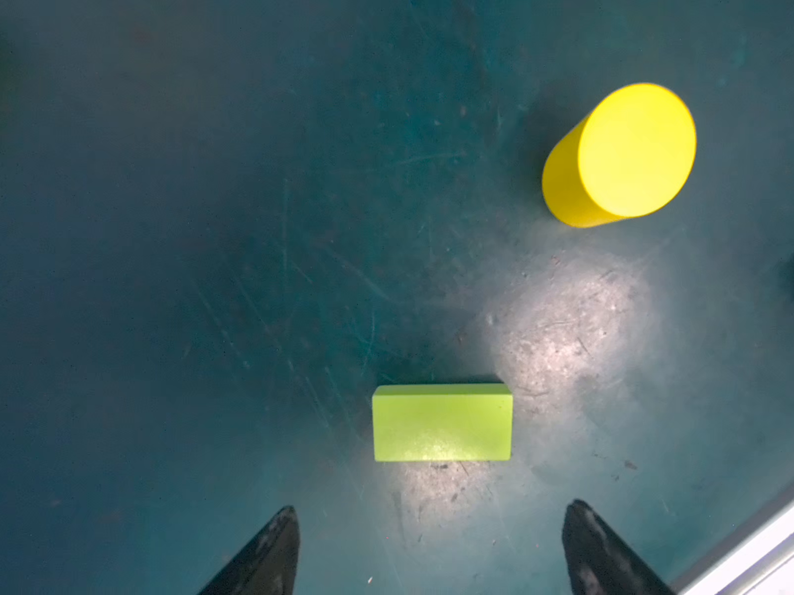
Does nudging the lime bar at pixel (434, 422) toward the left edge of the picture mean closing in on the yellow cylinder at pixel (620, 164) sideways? No.
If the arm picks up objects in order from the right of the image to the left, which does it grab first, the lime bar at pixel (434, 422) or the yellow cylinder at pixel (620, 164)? The yellow cylinder.
